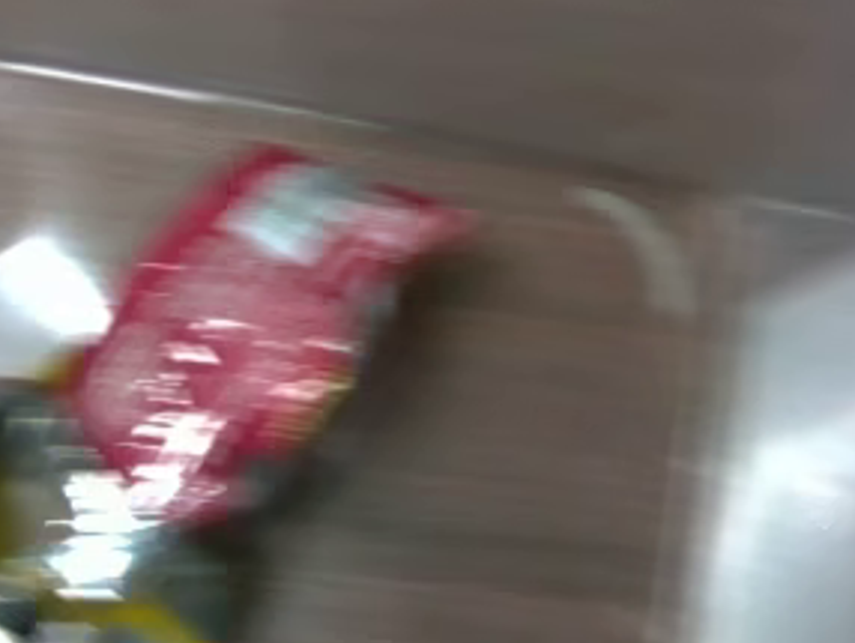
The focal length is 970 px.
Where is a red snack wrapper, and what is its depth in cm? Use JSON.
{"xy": [216, 375], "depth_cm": 20.6}
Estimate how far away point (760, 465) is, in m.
0.232
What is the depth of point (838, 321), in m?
0.238
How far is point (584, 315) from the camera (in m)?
0.238
